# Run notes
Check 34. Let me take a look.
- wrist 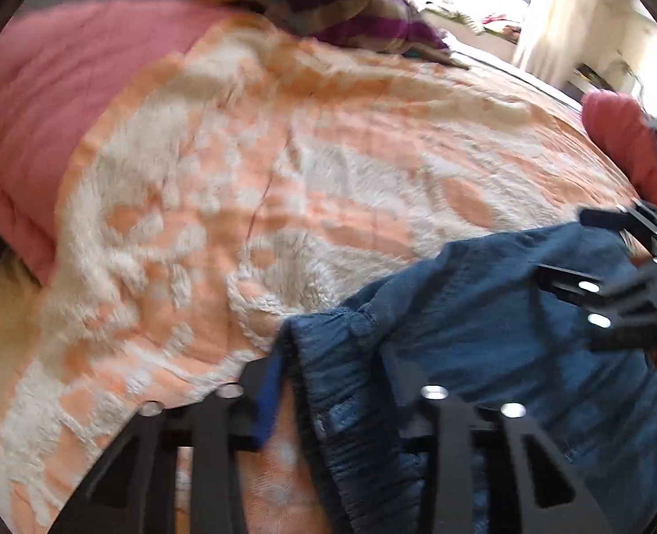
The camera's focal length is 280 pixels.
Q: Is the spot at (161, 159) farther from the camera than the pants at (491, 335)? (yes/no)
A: yes
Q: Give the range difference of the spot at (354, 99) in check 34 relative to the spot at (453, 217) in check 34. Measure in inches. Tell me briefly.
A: Just about 3.6 inches.
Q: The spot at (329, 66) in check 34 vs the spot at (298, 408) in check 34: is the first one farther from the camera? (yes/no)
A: yes
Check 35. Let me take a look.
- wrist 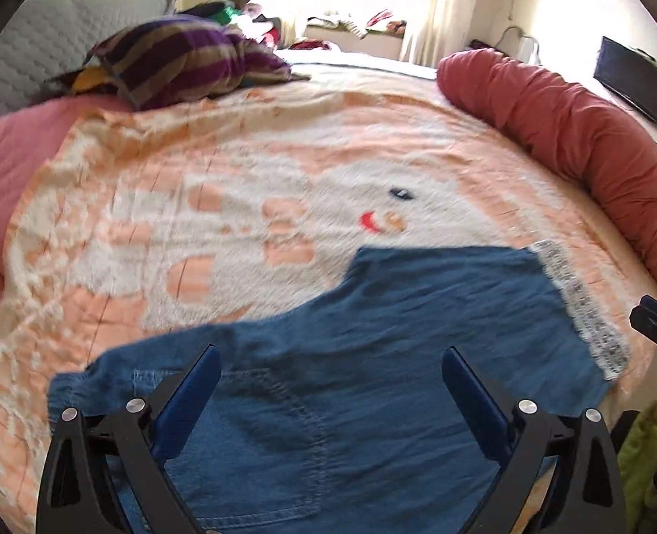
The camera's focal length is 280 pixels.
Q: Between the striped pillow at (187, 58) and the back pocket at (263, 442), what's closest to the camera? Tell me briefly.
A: Going with the back pocket.
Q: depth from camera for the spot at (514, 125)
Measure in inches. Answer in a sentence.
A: Its depth is about 22.7 inches.
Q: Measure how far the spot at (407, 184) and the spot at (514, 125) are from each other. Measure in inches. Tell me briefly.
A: 22.1 inches
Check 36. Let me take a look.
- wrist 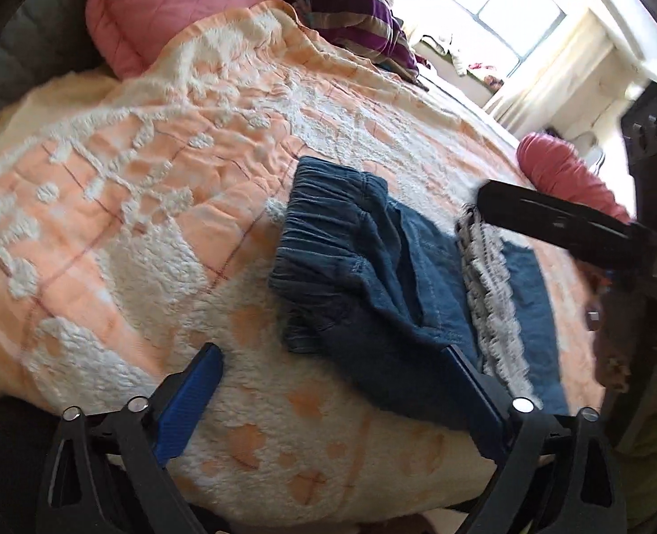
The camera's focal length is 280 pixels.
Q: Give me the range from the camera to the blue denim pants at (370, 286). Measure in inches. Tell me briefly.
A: Estimated at 4.5 inches.
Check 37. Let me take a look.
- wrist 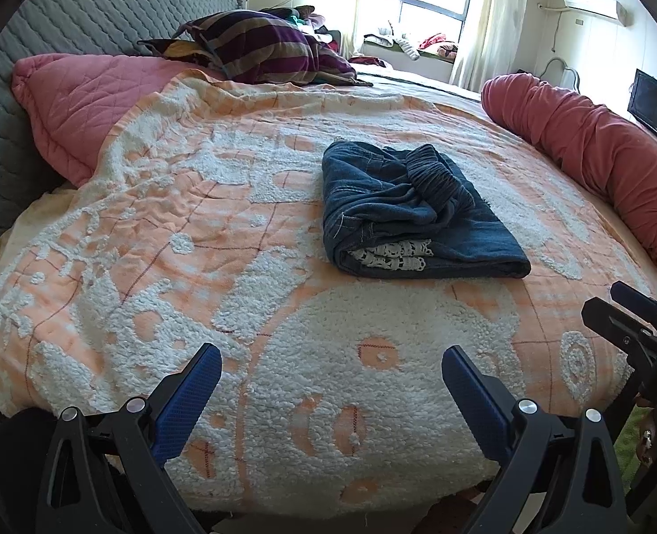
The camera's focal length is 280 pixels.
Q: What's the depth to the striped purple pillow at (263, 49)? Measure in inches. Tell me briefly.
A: Approximately 20.5 inches.
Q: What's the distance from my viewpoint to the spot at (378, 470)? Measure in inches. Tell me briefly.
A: Somewhere near 4.8 inches.
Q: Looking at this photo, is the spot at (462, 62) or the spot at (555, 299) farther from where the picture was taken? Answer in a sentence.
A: The farther one is the spot at (462, 62).
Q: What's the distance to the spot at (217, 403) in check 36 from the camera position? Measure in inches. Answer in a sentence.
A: I'd estimate 3.9 inches.
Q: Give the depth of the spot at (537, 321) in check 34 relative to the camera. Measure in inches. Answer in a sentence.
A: I'd estimate 5.2 inches.
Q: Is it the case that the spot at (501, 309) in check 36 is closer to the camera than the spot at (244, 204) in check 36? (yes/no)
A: no
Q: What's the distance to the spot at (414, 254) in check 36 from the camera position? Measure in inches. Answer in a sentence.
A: The depth is 6.1 inches.
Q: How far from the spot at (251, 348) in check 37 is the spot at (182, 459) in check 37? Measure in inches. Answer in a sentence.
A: The distance is about 3.2 inches.
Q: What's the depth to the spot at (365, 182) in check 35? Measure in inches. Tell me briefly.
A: Somewhere near 13.8 inches.
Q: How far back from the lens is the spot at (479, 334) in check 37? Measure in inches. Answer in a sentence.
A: That's 6.9 inches.
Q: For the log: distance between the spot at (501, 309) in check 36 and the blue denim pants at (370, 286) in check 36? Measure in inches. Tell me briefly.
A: Best guess: 6.0 inches.
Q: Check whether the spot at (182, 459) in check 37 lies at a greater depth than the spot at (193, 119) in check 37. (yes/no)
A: no
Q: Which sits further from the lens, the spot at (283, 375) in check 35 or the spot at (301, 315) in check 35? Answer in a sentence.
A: My answer is the spot at (301, 315) in check 35.
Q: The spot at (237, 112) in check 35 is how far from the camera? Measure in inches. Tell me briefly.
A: Roughly 16.5 inches.
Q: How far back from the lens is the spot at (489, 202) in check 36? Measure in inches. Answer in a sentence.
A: The spot at (489, 202) in check 36 sits about 3.9 inches away.
